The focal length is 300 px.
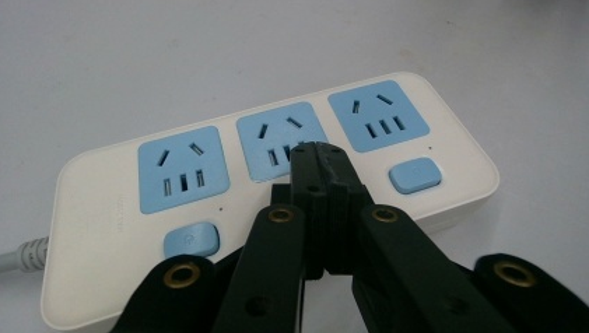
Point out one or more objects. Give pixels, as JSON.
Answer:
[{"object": "power strip", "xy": [270, 181]}]

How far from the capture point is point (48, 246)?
0.106m

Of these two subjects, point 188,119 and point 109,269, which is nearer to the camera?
point 109,269

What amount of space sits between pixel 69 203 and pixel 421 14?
0.238m

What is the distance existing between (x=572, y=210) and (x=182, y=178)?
169mm

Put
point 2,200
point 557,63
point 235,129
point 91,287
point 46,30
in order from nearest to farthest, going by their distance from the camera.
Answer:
point 91,287, point 235,129, point 2,200, point 557,63, point 46,30

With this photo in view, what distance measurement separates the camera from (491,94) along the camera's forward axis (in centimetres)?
17.3

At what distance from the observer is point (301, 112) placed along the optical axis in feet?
0.429

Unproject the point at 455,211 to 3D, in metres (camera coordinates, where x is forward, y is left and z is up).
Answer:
(0.112, -0.060, -0.017)

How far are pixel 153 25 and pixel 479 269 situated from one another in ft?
0.805

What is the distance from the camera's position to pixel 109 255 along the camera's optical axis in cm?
10.3

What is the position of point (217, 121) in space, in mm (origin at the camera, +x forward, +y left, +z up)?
(133, 34, 20)

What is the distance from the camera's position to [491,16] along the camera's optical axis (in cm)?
21.2

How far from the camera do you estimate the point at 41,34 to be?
0.222m

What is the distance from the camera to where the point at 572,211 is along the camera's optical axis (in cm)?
13.4

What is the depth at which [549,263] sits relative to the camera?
12.3cm

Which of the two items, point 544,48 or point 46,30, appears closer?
point 544,48

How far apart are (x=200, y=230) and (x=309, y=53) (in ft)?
0.454
